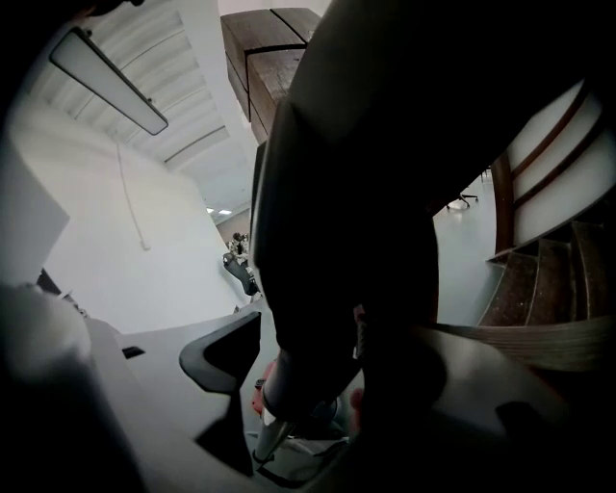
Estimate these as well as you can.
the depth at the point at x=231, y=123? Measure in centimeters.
146.1

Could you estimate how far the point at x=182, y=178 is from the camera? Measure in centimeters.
201.3

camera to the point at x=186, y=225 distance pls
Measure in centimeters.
173.1

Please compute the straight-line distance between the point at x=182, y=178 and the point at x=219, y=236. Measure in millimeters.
1368

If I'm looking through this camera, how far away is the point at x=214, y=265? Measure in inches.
82.6

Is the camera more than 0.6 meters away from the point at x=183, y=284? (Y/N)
Y

